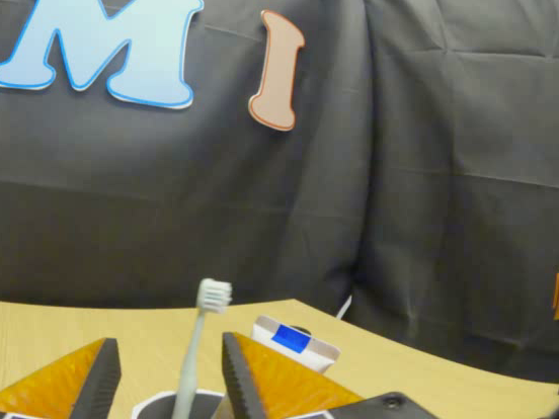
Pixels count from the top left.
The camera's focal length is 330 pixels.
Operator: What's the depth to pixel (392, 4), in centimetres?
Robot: Around 104.7 centimetres.
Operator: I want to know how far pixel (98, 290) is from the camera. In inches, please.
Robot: 22.3 inches.
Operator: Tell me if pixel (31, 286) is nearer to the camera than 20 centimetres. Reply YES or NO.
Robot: NO
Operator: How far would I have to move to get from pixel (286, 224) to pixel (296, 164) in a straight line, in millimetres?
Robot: ~192 millimetres
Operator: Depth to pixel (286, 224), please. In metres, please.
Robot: Approximately 0.909 metres.
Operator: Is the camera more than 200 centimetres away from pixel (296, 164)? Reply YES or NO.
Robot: NO
